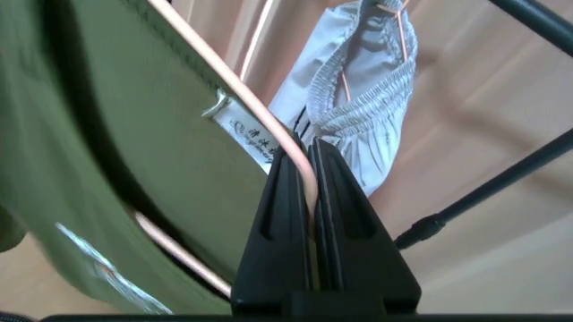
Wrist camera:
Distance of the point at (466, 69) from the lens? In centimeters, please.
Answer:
53.5 centimeters
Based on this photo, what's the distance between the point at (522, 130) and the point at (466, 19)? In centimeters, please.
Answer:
22.8 centimeters
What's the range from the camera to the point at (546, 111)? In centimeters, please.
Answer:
50.2 centimeters
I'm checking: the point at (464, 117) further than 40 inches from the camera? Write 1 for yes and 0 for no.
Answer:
0
